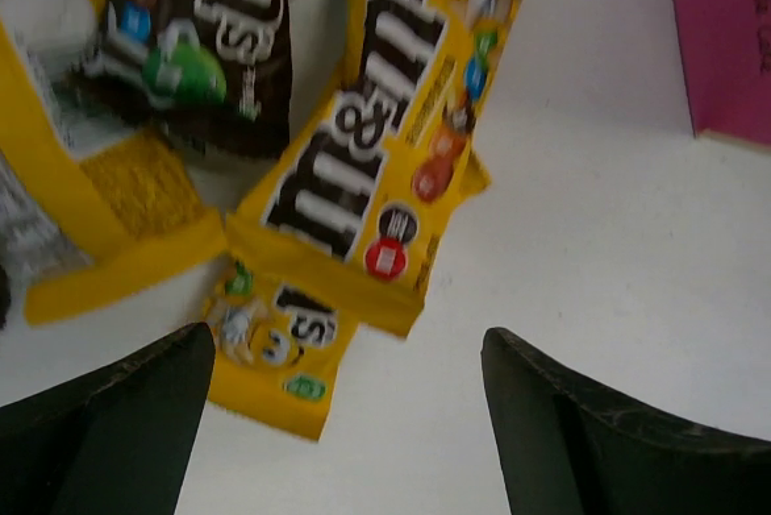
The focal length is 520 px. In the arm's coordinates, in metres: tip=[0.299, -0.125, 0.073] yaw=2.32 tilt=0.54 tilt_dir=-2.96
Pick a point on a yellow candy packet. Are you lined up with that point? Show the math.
Yellow candy packet: pixel (282, 344)
Spot straight below the gripper: (336, 321)
Gap right in the picture ≈ -0.014 m
Gap up in the picture ≈ -0.017 m
Picture right, in the arm's axes = (cos(yaw), sin(yaw)) = (cos(2.32), sin(2.32)) = (-0.681, 0.732)
Picture up, in the arm's axes = (-sin(yaw), cos(yaw)) = (-0.732, -0.681)
Move = gap right · picture right + gap up · picture up = -0.014 · (-0.681, 0.732) + (-0.017) · (-0.732, -0.681) = (0.022, 0.001) m
Goal = tip + move = (0.299, -0.125) + (0.022, 0.001) = (0.321, -0.124) m
Length of the move = √(0.022² + 0.001²) = 0.022 m
Lined up (within 0.02 m)? 0.022 ≥ 0.02, so no
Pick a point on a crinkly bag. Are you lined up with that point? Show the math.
Crinkly bag: pixel (191, 50)
Spot straight below the gripper: (336, 321)
Gap right in the picture ≈ -0.032 m
Gap up in the picture ≈ 0.077 m
Picture right, in the arm's axes = (cos(yaw), sin(yaw)) = (cos(2.32), sin(2.32)) = (-0.681, 0.732)
Picture up, in the arm's axes = (-sin(yaw), cos(yaw)) = (-0.732, -0.681)
Move = gap right · picture right + gap up · picture up = -0.032 · (-0.681, 0.732) + 0.077 · (-0.732, -0.681) = (-0.035, -0.076) m
Goal = tip + move = (0.299, -0.125) + (-0.035, -0.076) = (0.264, -0.201) m
Length of the move = √((-0.035)² + (-0.076)²) = 0.084 m
Lined up (within 0.02 m)? 0.084 ≥ 0.02, so no
